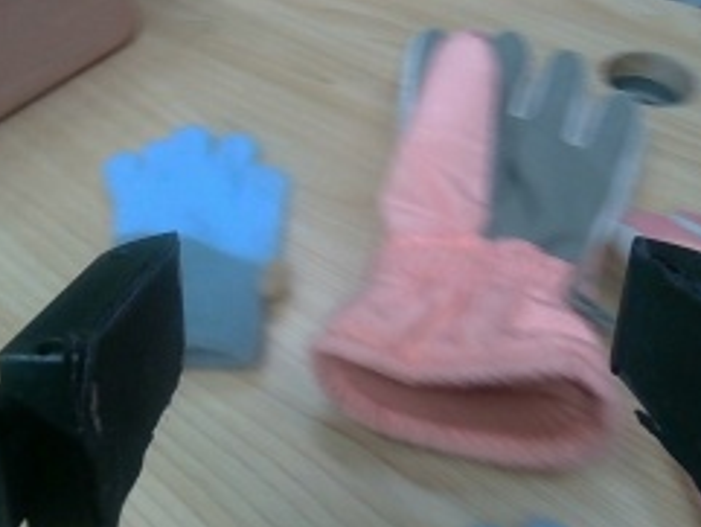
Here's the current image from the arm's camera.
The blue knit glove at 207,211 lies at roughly 0.287 m from the camera.
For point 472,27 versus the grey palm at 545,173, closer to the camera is the grey palm at 545,173.
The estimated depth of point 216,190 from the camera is 0.295 m.
